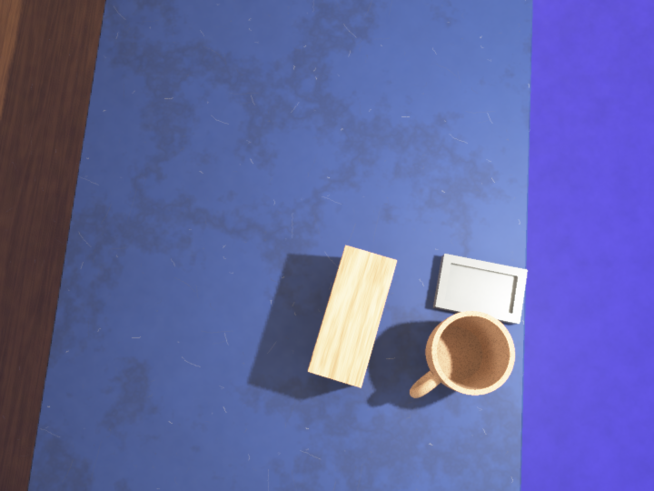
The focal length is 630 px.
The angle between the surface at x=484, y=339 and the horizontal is 82 degrees.
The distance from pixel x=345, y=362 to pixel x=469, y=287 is 17.4 centimetres.
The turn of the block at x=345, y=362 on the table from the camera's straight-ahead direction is 16 degrees.
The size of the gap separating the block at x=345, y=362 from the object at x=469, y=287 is 5.5 centimetres.
